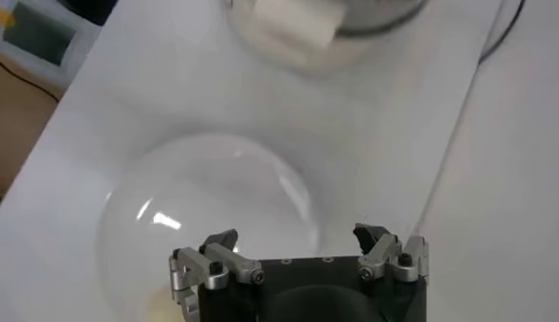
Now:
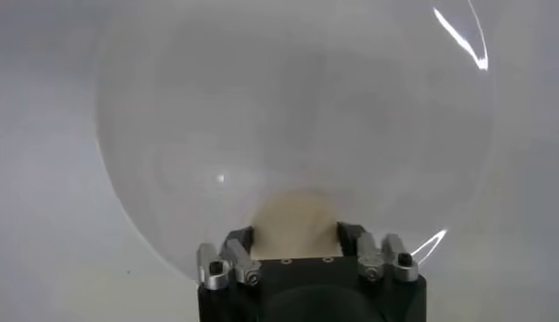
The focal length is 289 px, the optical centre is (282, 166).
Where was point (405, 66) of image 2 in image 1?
[271, 227]
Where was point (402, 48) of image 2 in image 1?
[271, 217]
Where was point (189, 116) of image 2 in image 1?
[145, 222]
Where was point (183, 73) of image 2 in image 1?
[150, 200]
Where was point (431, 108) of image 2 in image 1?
[278, 253]
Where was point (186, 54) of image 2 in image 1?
[155, 191]
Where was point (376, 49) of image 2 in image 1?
[257, 214]
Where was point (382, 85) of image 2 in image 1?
[256, 233]
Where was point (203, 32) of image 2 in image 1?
[168, 182]
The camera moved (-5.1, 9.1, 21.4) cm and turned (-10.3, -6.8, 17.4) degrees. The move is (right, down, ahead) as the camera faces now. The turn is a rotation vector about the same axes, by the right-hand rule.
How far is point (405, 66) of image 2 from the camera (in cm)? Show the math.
Match in image 1: (271, 227)
Lens distortion: small
Without the rotation = (271, 227) rotated by (10.3, 6.8, -17.4) degrees = (316, 170)
Disparity in y = 170 - 66 = 104 px
Pixels from centre = 170 - 166 = 4 px
Depth = (focal length · move down - pixels from centre · move ahead) / disparity = (289 · 9.1 - 4 · 21.4) / 104 = (2629.9 - 85.6) / 104 = 2544.3 / 104 = 24.5 cm
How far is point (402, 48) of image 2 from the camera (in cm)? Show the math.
Match in image 1: (271, 217)
Lens distortion: small
Without the rotation = (271, 217) rotated by (10.3, 6.8, -17.4) degrees = (313, 161)
Disparity in y = 161 - 48 = 113 px
Pixels from centre = 161 - 166 = -5 px
Depth = (focal length · move down - pixels from centre · move ahead) / disparity = (289 · 9.1 - (-5) · 21.4) / 113 = (2629.9 - (-107)) / 113 = 2736.9 / 113 = 24.2 cm
